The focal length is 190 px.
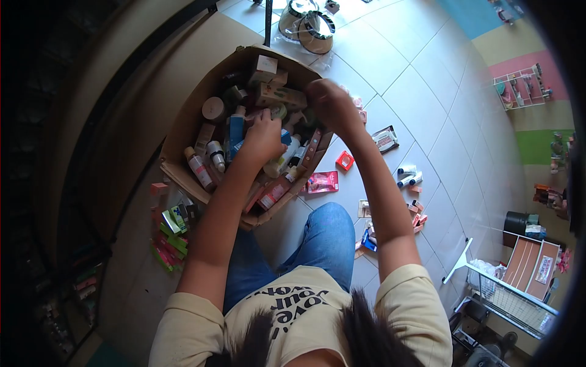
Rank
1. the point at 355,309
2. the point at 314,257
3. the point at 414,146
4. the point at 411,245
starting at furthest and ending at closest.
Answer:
1. the point at 414,146
2. the point at 314,257
3. the point at 411,245
4. the point at 355,309

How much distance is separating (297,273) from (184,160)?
1.346 feet

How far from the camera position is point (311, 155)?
0.428 meters

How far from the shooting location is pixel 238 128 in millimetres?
398

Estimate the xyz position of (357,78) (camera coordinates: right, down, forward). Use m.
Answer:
(0.287, -0.503, 0.711)

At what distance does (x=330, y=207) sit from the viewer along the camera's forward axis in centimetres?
63.9

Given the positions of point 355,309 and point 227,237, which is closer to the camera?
point 355,309

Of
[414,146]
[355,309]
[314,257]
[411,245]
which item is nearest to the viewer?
[355,309]

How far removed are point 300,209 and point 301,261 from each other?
0.807ft

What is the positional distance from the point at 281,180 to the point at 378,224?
23.8 cm

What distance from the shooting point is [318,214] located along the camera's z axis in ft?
2.063

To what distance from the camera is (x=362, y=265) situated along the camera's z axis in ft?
2.397

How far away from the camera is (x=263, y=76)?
0.385m

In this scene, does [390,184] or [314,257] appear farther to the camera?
[314,257]

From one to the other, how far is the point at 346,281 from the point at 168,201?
698 mm

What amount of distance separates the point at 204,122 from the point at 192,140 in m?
0.060

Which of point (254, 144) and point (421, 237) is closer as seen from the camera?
point (254, 144)

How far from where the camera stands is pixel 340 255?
0.504 metres

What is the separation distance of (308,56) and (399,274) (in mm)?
852

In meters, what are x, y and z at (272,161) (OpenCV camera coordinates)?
(-0.049, -0.062, 0.413)

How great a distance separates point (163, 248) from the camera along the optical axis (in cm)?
62.6

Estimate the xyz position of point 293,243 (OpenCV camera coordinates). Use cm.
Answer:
(-0.4, 21.2, 72.1)

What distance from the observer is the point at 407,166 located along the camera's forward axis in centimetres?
76.9
